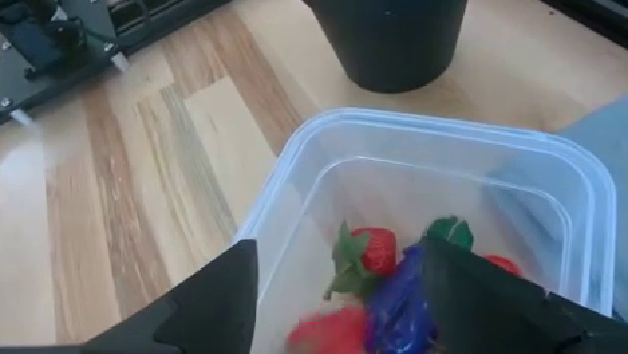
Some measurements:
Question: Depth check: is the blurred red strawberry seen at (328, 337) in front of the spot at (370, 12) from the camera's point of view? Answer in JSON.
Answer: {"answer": true}

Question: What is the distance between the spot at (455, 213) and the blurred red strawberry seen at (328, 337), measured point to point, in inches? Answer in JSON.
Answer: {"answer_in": 3.4}

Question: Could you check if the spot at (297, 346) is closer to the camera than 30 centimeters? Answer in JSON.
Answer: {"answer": true}

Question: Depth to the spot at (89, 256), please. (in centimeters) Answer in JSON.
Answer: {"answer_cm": 29.5}

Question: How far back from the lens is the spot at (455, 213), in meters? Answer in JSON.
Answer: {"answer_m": 0.217}

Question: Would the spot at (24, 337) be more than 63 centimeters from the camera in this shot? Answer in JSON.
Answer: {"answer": false}

